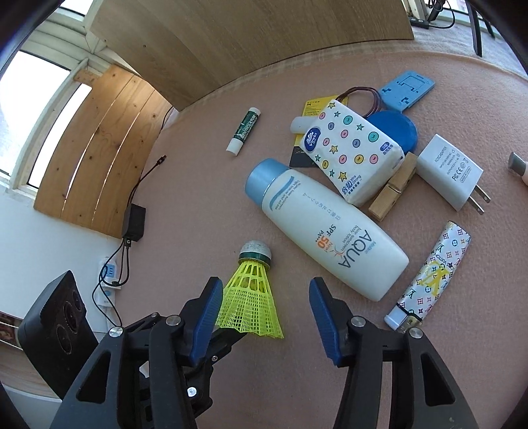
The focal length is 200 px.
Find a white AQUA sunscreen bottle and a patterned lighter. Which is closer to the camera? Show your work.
White AQUA sunscreen bottle: pixel (327, 227), depth ≈ 12.8 cm
Patterned lighter: pixel (416, 301), depth ≈ 9.5 cm
Depths: 9.5 < 12.8
Closer to the camera: patterned lighter
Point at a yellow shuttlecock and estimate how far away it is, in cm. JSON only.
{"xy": [248, 306], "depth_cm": 13.2}
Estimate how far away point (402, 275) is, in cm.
11.3
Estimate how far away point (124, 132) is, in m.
0.401
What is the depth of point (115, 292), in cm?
38.8
